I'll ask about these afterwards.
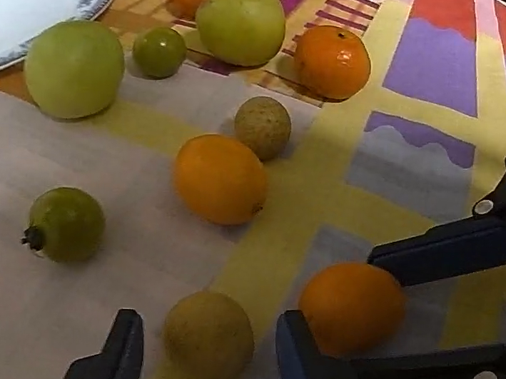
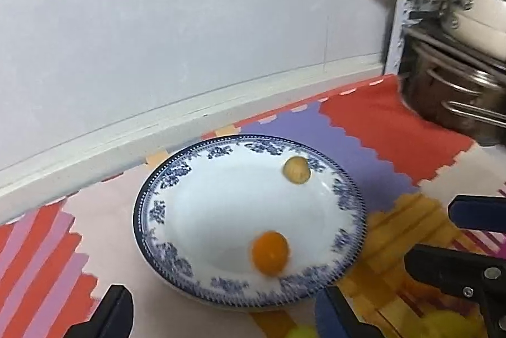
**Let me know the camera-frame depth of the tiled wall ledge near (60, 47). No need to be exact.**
Roughly 27 centimeters

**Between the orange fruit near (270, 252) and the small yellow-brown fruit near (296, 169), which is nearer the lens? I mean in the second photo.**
The orange fruit

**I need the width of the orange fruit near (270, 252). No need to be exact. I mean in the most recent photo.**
Roughly 3 centimeters

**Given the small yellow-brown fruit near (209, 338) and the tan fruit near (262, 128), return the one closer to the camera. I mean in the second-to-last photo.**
The small yellow-brown fruit

